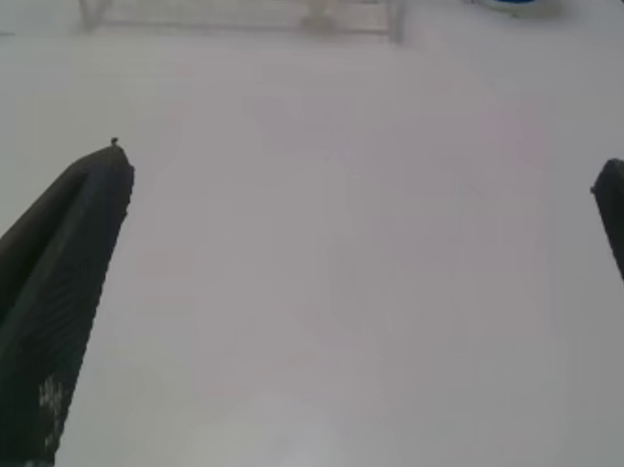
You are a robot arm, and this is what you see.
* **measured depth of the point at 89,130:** 363 mm
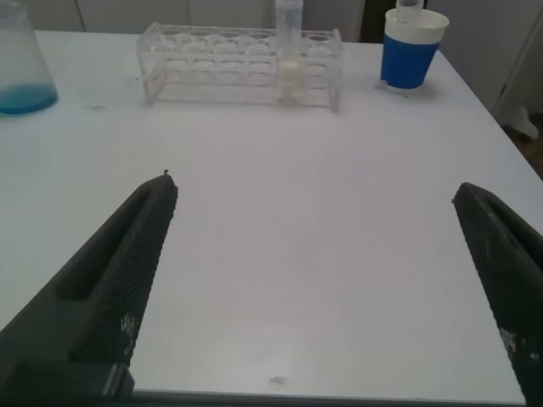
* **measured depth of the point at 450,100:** 482 mm
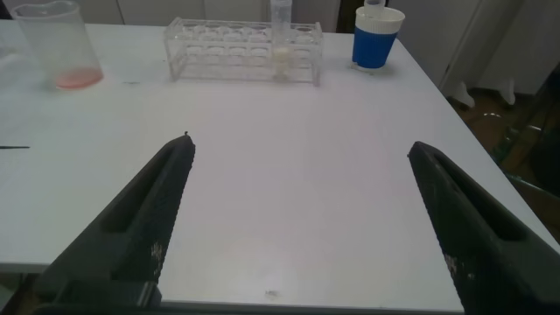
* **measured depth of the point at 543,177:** 1246 mm
